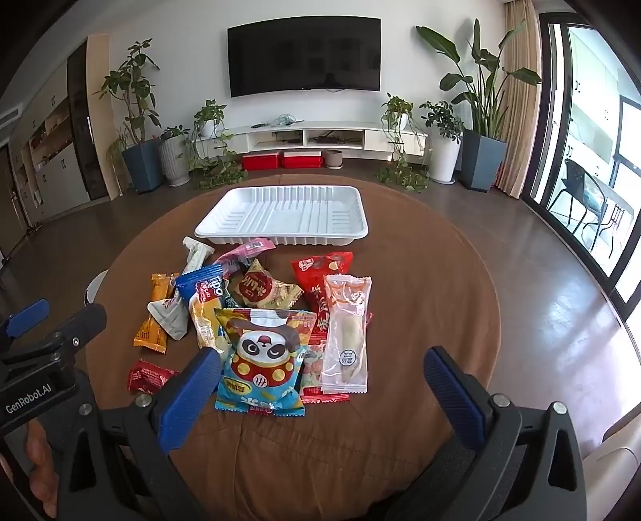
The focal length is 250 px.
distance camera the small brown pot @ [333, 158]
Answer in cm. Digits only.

187.4

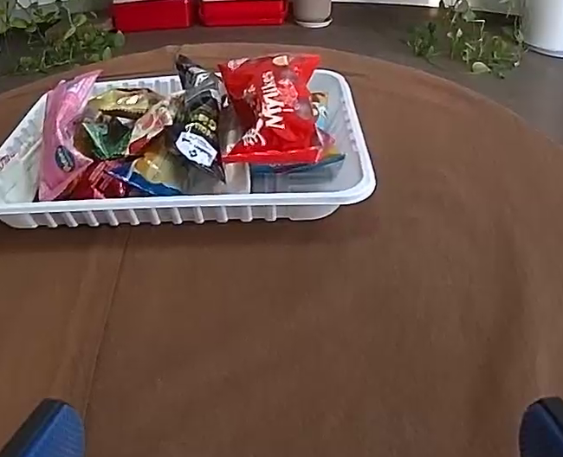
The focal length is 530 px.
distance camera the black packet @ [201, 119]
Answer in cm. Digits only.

34.7

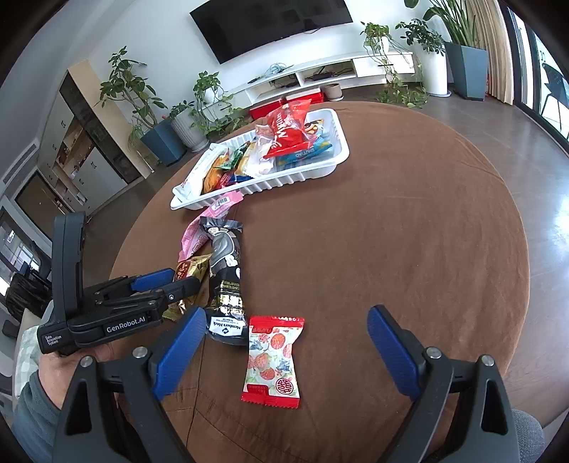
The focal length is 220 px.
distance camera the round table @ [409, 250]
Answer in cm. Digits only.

15.8

